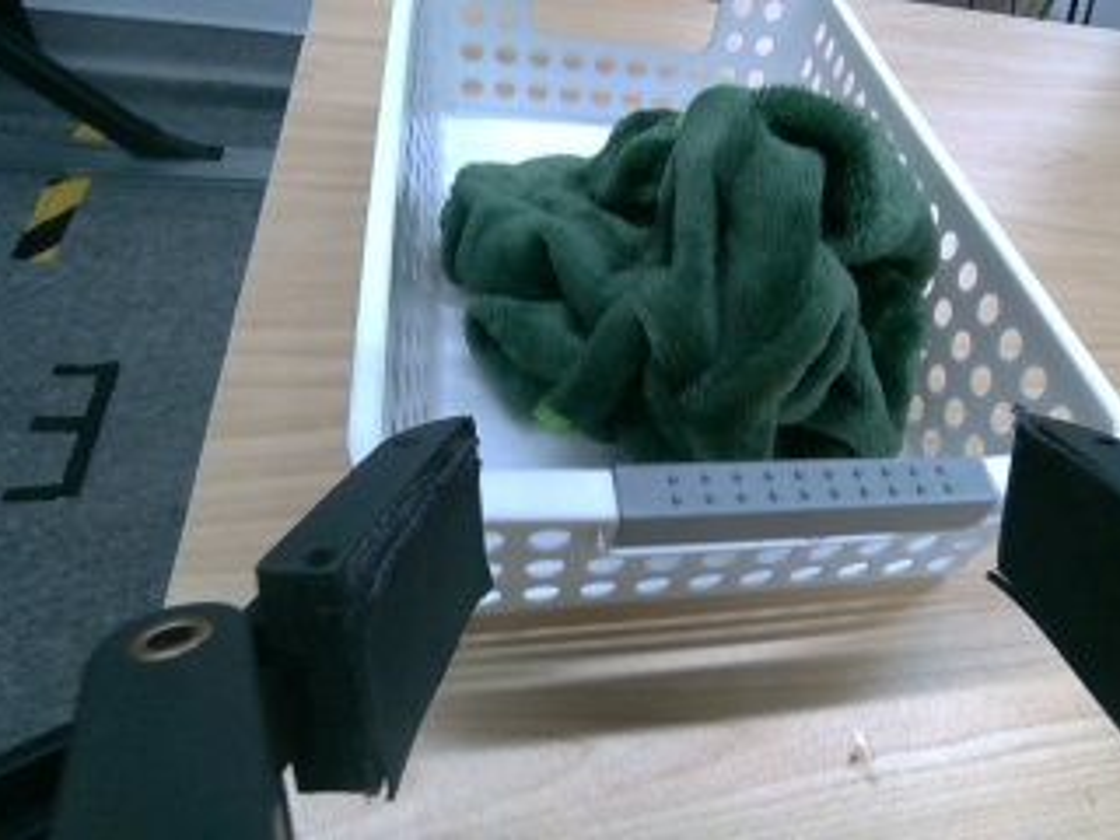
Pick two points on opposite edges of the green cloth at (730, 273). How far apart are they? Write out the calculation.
Real span ≈ 14.8 cm
Opposite edges: (453, 279), (929, 270)
Span in the image = sqrt((929 - 453)^2 + (279 - 270)^2) = 476 px
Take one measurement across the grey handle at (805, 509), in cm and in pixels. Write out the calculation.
Real span ≈ 1.5 cm
Opposite edges: (803, 464), (807, 537)
Span in the image = sqrt((807 - 803)^2 + (537 - 464)^2) = 73 px
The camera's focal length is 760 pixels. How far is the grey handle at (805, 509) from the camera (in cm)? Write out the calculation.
Depth = focal length * real span / span in the image = 760 * 1.5 / 73 = 15.6 cm
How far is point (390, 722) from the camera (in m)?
0.071
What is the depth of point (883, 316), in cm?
22.2
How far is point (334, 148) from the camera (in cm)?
30.5
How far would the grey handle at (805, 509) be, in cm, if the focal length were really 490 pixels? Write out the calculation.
Depth = focal length * real span / span in the image = 490 * 1.5 / 73 = 10.1 cm
